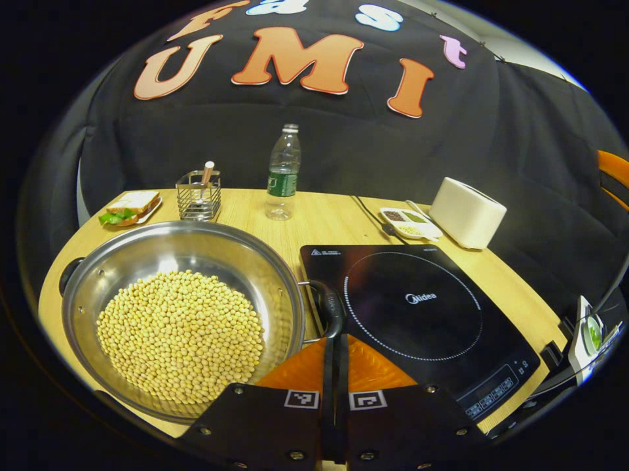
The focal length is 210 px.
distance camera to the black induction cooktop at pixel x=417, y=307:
8.3 inches
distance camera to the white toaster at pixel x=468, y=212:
16.7 inches
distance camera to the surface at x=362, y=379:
3.0 inches
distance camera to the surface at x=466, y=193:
16.8 inches
